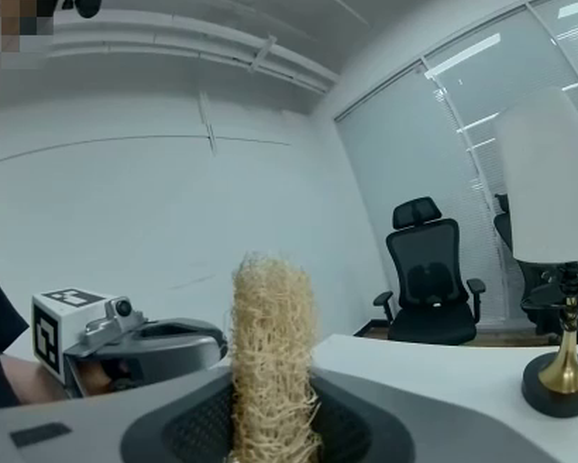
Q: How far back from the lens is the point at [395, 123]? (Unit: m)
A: approx. 1.849 m
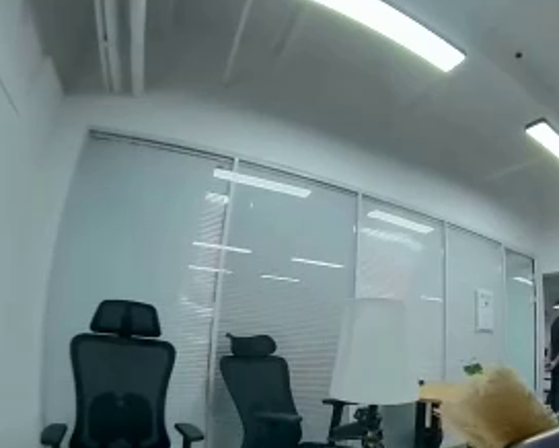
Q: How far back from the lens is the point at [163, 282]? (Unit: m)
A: approx. 2.042 m
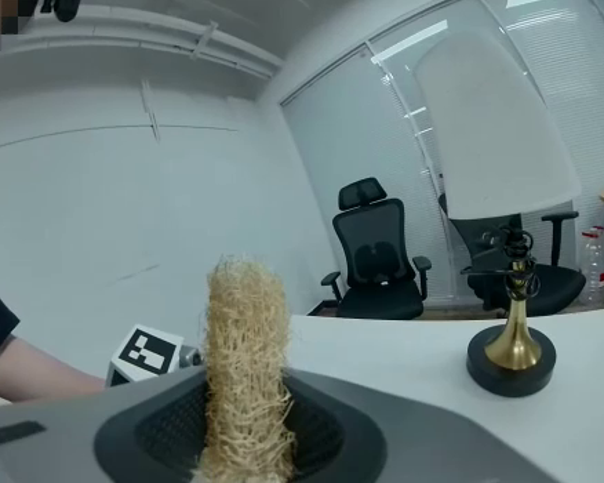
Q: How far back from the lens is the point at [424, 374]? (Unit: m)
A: approx. 0.264 m
